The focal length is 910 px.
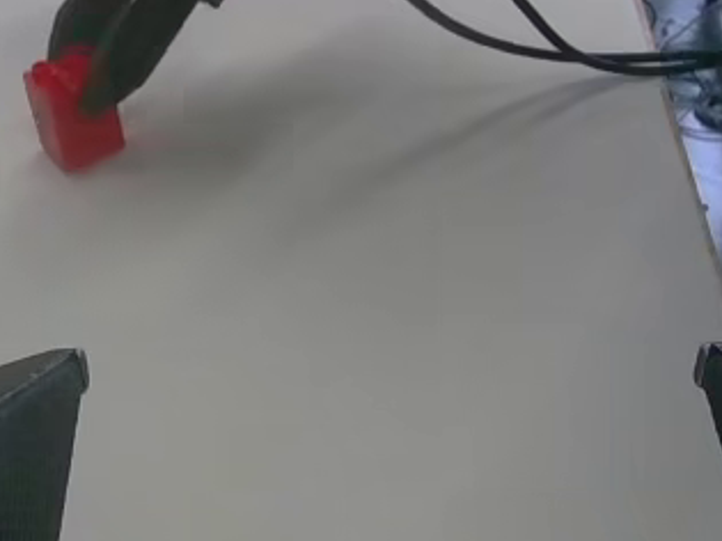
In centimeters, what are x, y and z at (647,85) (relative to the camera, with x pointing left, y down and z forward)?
(-13.2, -8.5, 43.2)

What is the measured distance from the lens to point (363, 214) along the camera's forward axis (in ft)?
1.22

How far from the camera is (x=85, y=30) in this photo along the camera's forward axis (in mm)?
383

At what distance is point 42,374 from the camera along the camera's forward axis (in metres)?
0.09

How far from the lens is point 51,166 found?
1.335 ft

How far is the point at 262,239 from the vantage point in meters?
0.36

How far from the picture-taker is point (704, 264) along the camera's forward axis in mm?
353

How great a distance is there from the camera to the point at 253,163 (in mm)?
399

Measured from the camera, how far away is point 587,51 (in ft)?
1.48

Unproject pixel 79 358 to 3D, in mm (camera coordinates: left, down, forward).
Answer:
(31, 10, 98)

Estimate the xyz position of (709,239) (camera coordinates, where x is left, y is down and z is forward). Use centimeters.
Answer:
(-13.6, -1.2, 36.5)

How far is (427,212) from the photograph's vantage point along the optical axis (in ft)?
1.23
